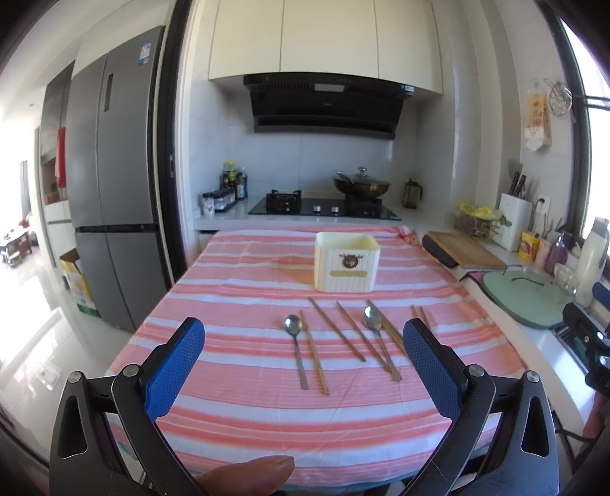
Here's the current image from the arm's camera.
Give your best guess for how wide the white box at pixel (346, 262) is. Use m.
0.161 m.
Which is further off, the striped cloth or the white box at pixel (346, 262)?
The white box.
